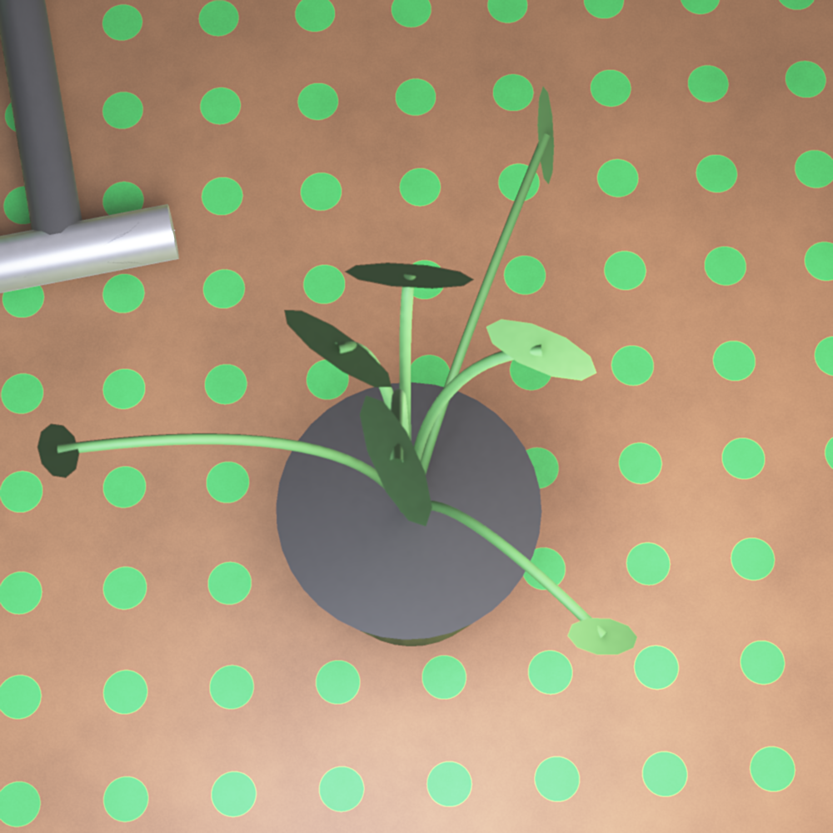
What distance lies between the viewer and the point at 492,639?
0.992 metres

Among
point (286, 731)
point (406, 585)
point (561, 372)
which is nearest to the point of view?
point (561, 372)

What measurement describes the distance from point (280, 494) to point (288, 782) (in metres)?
0.148

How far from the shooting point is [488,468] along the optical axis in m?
0.911

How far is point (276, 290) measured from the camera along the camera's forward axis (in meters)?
1.044

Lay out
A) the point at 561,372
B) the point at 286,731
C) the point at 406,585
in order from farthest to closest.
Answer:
the point at 286,731, the point at 406,585, the point at 561,372

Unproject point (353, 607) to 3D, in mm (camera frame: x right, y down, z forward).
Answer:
(-26, 80, 894)

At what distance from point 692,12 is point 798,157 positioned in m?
0.094

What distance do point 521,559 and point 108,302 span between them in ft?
1.074

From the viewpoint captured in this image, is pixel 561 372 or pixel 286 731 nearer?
pixel 561 372

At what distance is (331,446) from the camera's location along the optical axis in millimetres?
915

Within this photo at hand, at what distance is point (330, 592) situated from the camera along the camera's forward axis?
896 mm

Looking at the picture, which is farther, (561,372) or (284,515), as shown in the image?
(284,515)

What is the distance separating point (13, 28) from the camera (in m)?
1.060

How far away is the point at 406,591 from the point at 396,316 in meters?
0.189

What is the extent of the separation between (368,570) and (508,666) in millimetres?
121

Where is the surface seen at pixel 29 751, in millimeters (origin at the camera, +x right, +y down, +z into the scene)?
(-177, 153, 979)

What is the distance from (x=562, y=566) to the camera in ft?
3.287

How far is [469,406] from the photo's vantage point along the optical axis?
0.919 meters

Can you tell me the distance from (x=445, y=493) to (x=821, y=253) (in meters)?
0.258

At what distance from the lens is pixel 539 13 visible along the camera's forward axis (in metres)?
1.087

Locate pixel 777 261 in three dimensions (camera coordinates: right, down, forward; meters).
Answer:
(0.177, -0.076, 1.046)
